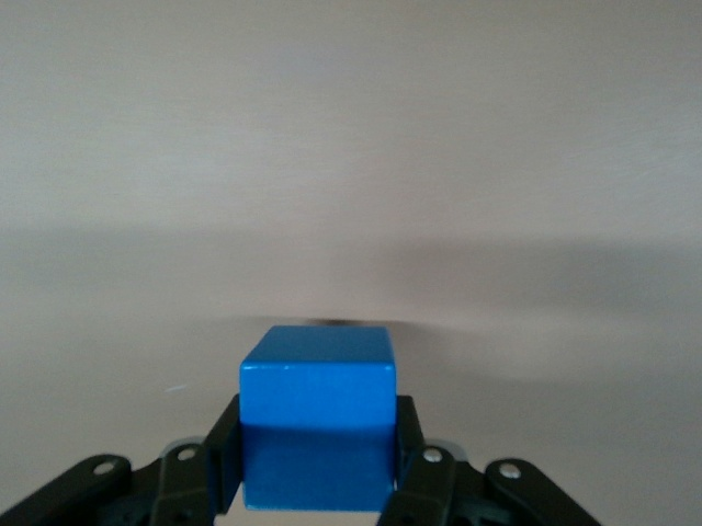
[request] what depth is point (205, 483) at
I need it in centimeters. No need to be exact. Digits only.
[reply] 10
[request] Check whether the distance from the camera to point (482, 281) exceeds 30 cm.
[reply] No.
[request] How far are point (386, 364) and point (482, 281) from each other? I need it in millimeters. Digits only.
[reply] 76
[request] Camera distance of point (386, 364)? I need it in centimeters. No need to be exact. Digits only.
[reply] 13
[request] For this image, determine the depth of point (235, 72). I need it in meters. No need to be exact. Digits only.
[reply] 0.19
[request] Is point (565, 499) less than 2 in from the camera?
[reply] No.
